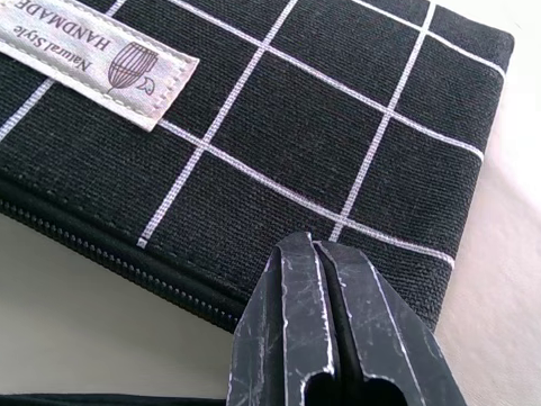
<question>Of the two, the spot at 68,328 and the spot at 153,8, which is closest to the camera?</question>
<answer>The spot at 68,328 is in front.</answer>
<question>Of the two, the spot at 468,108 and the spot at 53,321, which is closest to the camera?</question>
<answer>The spot at 53,321 is in front.</answer>
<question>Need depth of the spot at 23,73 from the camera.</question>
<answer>Around 0.107 m.</answer>
